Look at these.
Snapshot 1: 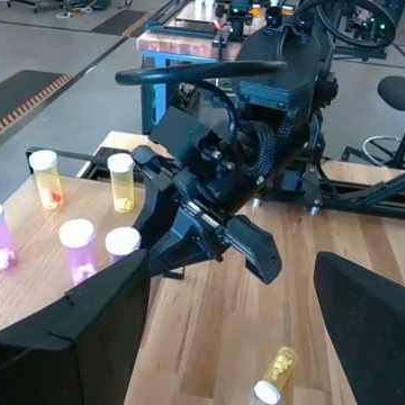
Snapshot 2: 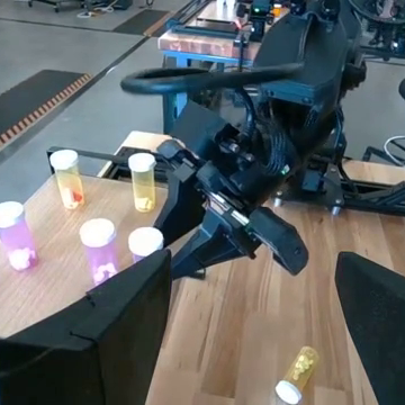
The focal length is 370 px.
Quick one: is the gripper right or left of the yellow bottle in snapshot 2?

left

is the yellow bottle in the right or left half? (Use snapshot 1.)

left

